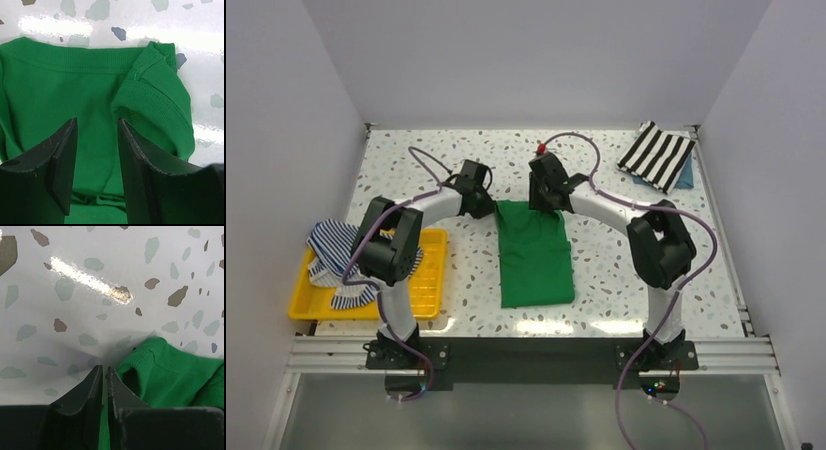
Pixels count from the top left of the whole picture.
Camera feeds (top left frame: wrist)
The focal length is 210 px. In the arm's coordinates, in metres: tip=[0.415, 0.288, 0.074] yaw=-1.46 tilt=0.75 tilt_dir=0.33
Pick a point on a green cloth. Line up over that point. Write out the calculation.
Green cloth: pixel (62, 84)
Spot straight below the gripper: (108, 109)
Offset right in the image: about -0.043 m
Offset up in the image: about 0.023 m
Image right, in the arm's axes = (cos(yaw), sin(yaw)) = (cos(-1.46), sin(-1.46)) = (0.111, -0.994)
Image up, in the arm's axes = (-sin(yaw), cos(yaw)) = (0.994, 0.111)
Move = offset right * image right + offset up * image up = -0.043 * (0.111, -0.994) + 0.023 * (0.994, 0.111) = (0.018, 0.045) m
Target = tip + move = (0.415, 0.288) + (0.018, 0.045) = (0.433, 0.333) m
Length of the move = sqrt(0.018^2 + 0.045^2) = 0.048 m
Lined up before the move (within 0.02 m)? 0.048 >= 0.02, so no
